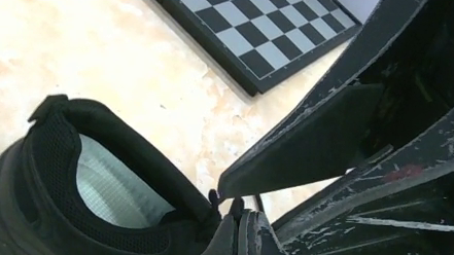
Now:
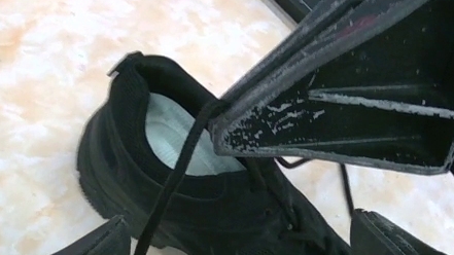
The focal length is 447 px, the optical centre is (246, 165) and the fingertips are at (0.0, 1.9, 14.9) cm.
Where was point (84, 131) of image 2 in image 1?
out of view
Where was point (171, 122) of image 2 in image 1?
[91, 163]
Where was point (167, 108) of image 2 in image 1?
[86, 148]
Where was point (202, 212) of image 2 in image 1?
out of view
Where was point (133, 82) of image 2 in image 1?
[61, 130]
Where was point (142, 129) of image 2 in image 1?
[73, 180]
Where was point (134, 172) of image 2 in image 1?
[64, 228]
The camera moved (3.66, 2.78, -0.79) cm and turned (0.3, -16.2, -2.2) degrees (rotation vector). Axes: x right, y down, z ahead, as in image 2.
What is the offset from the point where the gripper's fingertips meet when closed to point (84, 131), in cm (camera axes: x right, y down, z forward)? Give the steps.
In image 1: out of view, so can't triangulate
Depth by eye: about 30.7 cm
Right of the camera = (x - centre x) * depth / focal length = (84 - 246) * 30.7 / 447 = -11.1 cm
Down from the camera = (y - centre y) * depth / focal length = (131 - 165) * 30.7 / 447 = -2.3 cm
Offset = (right, down, depth) - fingertips = (-11.1, -2.3, 30.7) - (0.0, 1.9, 14.9) = (-11.1, -4.2, 15.8) cm
Between the fingers? no
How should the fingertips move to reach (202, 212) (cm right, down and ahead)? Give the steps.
In image 1: out of view, so can't triangulate
Depth by eye: about 24.5 cm
Right of the camera = (x - centre x) * depth / focal length = (202 - 246) * 24.5 / 447 = -2.4 cm
Down from the camera = (y - centre y) * depth / focal length = (212 - 165) * 24.5 / 447 = 2.6 cm
Offset = (right, down, depth) - fingertips = (-2.4, 2.6, 24.5) - (0.0, 1.9, 14.9) = (-2.4, 0.7, 9.6) cm
Between the fingers? no
